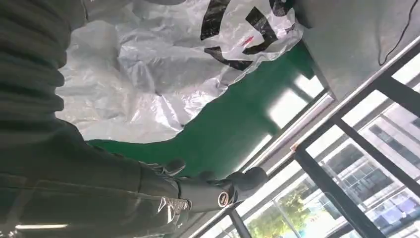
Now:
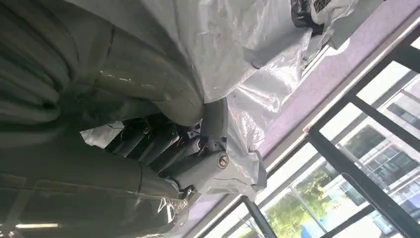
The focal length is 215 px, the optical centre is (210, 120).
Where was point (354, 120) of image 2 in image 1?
[336, 140]
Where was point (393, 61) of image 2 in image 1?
[375, 90]
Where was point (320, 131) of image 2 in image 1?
[306, 149]
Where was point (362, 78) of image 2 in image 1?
[347, 102]
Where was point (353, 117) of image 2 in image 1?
[336, 138]
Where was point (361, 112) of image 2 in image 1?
[343, 134]
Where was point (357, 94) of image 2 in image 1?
[342, 118]
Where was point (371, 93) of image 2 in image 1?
[355, 117]
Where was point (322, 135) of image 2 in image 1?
[307, 153]
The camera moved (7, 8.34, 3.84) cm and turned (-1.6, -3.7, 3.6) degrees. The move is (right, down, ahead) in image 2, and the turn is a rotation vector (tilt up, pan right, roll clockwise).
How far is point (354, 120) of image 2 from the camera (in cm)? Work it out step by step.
In image 1: (336, 140)
Lens distortion: small
Without the rotation = (336, 140) rotated by (1.6, 3.7, -3.6) degrees = (356, 126)
Disparity in y = 126 − 120 = 6 px, too small to triangulate
Estimated depth ≈ 230.8 cm
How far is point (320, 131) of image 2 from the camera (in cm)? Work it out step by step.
In image 1: (306, 149)
Lens distortion: small
Without the rotation = (306, 149) rotated by (1.6, 3.7, -3.6) degrees = (324, 137)
Disparity in y = 137 − 131 = 6 px, too small to triangulate
Estimated depth ≈ 252.9 cm
